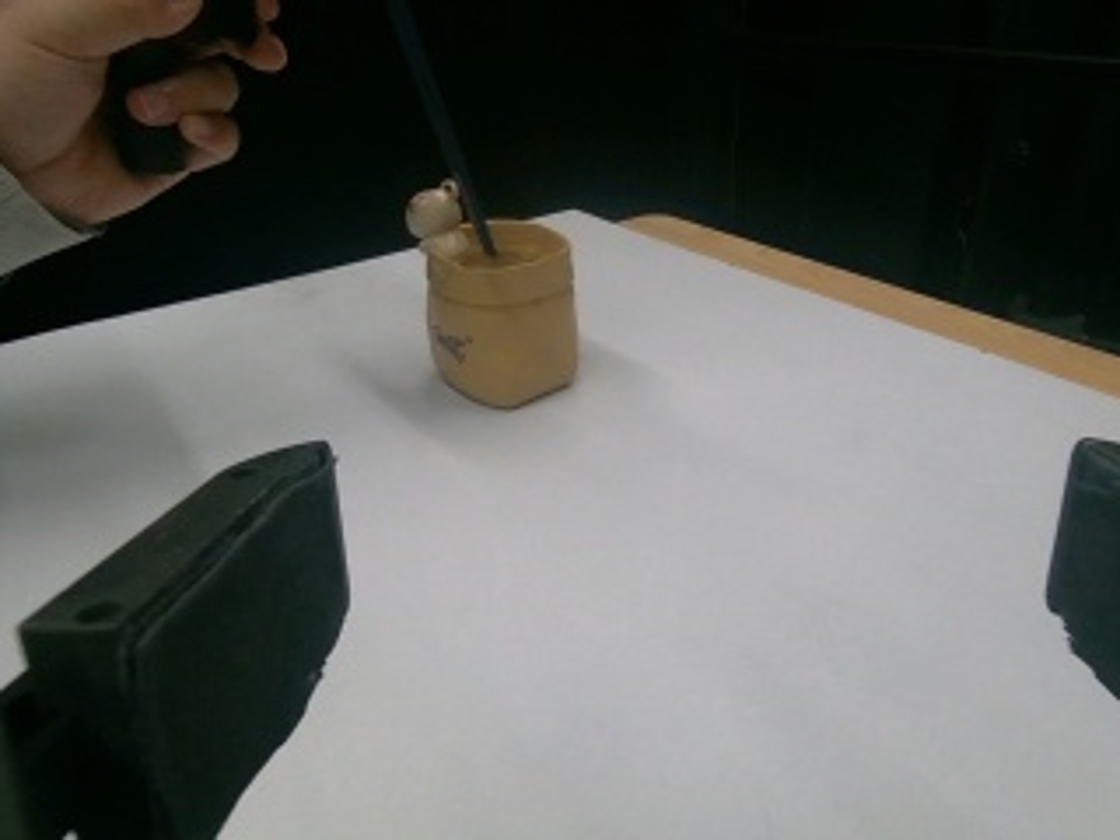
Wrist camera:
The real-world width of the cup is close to 75 mm.
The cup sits 364 mm from the camera.
